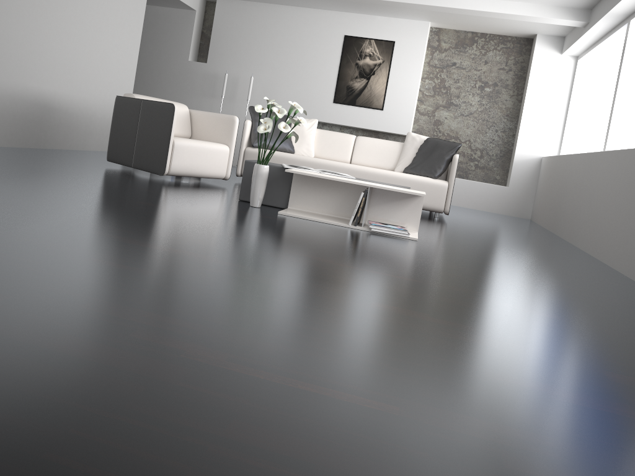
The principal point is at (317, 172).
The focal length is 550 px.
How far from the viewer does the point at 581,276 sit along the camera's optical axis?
3.32 m

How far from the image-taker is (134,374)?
1098 millimetres

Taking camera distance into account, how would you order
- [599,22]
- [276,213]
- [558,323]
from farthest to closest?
[599,22] → [276,213] → [558,323]

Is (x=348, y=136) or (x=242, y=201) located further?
(x=348, y=136)

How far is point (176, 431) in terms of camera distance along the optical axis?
3.02 ft

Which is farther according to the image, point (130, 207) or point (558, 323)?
point (130, 207)

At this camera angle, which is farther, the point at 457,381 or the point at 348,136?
the point at 348,136

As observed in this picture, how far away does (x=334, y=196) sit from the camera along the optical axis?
4002 millimetres

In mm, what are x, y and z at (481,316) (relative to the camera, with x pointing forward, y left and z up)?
(1992, -598, -525)

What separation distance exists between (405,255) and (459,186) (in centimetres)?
490

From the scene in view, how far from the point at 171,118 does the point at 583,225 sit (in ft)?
12.2

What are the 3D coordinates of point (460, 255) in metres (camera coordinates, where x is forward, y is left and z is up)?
(3.32, -0.87, -0.51)

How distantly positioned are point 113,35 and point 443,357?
6181 millimetres

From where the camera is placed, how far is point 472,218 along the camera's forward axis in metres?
6.08

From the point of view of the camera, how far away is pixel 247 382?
3.76 ft

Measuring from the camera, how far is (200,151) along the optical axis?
4.79m

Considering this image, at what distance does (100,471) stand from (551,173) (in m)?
6.63

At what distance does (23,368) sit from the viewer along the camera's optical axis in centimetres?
105

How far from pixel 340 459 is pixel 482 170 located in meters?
7.33

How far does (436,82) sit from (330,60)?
1584 millimetres

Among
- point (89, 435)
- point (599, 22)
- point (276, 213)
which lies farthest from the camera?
point (599, 22)

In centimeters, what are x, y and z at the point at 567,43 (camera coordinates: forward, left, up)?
(707, -324, 168)

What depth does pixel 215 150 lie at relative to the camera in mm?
4923
